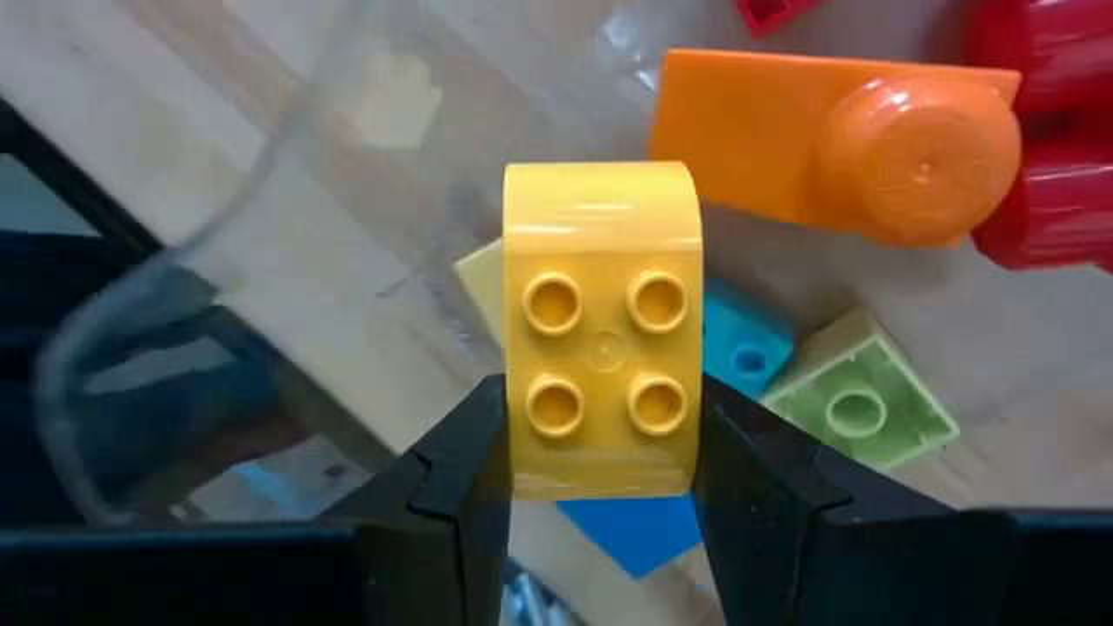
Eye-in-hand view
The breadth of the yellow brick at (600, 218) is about 3 centimetres.
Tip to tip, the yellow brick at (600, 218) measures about 6 centimetres.
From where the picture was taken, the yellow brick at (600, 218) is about 9 centimetres away.
